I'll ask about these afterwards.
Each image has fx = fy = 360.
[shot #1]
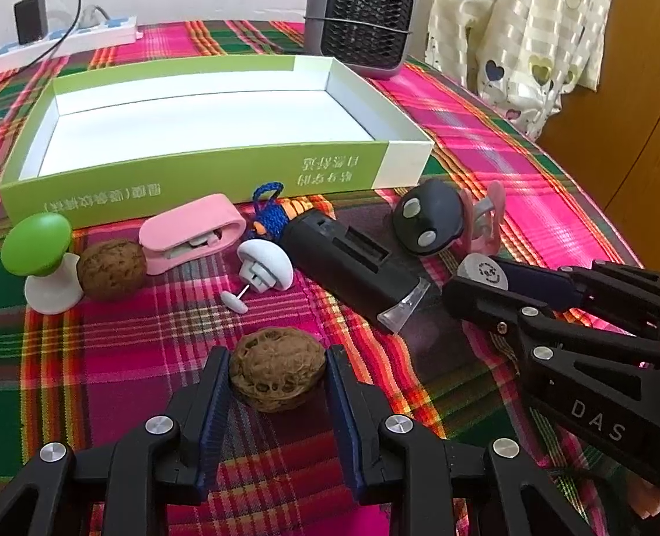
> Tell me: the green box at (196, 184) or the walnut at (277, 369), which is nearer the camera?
the walnut
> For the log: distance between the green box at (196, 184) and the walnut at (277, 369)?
4.0 inches
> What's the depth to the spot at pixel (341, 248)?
6.0 inches
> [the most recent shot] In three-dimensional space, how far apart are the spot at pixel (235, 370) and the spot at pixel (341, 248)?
2.8 inches
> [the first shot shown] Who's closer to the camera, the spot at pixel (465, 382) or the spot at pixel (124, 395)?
the spot at pixel (124, 395)
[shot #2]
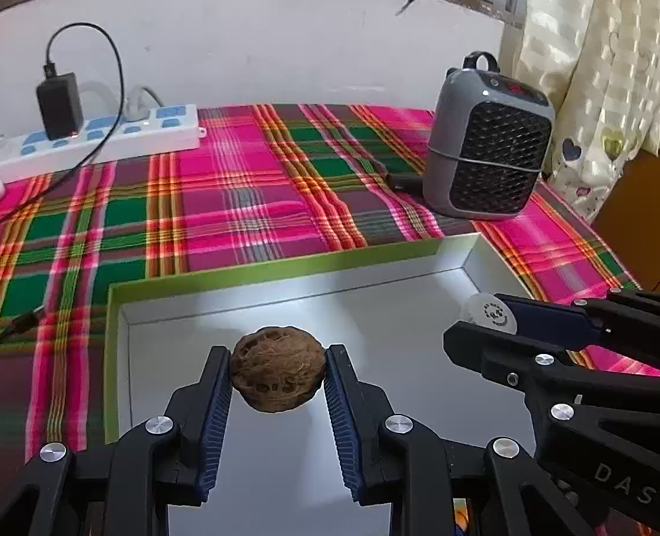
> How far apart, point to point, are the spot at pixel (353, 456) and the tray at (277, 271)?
5.2 inches
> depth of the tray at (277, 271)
7.7 inches
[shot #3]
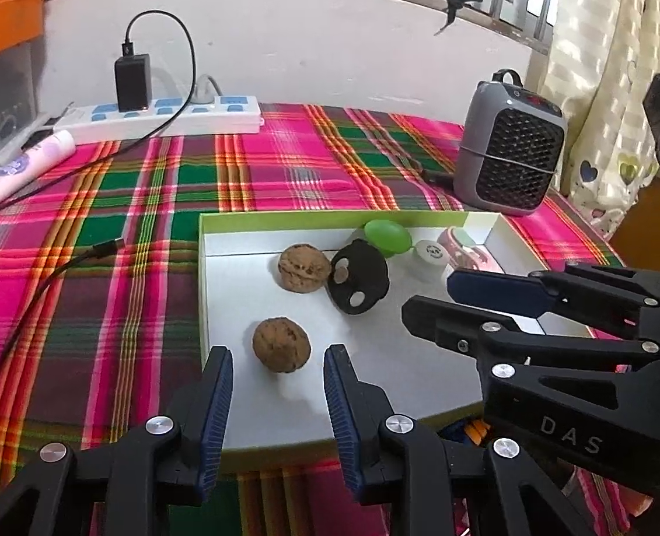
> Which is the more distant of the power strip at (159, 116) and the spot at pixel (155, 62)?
the spot at pixel (155, 62)
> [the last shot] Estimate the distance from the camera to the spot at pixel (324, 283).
9.1 inches
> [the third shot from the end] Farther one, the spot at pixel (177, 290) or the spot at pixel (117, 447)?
the spot at pixel (177, 290)
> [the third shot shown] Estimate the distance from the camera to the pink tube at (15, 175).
9.2 inches
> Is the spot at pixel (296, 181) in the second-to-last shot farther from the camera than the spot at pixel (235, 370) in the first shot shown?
yep
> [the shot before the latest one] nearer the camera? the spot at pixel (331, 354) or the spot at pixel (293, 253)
the spot at pixel (331, 354)
